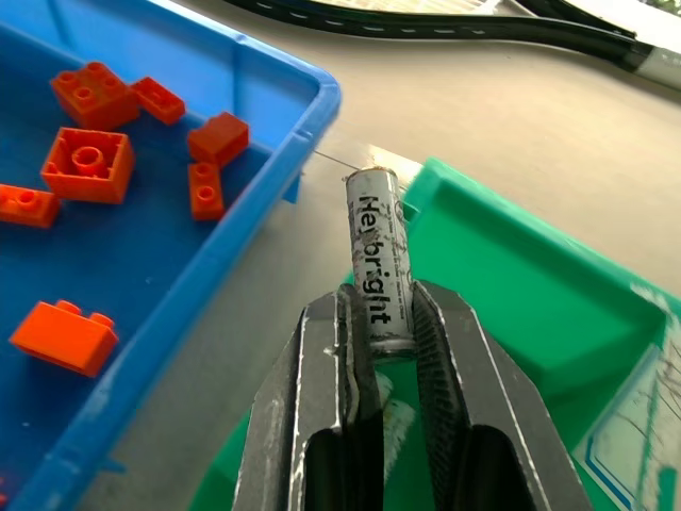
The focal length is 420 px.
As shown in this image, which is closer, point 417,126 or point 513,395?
point 513,395

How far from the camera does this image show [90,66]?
0.223 m

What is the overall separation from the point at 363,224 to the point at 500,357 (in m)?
0.047

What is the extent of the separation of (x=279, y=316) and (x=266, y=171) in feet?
0.216

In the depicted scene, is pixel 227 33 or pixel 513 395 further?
pixel 227 33

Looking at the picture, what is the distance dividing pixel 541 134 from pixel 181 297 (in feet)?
0.891

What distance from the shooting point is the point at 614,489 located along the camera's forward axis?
11.8cm

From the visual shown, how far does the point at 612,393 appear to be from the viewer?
134mm

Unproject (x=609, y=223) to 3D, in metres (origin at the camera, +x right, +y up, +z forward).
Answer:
(0.173, 0.020, 0.262)

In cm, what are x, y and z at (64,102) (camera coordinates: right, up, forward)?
(-14.3, 8.1, 21.9)

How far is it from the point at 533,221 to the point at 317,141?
9.9cm

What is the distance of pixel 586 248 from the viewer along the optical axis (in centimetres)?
14.9

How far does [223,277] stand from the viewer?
149 mm

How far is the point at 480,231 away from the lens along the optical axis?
15.6 cm

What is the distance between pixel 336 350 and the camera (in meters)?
0.067

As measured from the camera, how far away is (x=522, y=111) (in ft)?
1.002

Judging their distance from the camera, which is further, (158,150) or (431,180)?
(158,150)
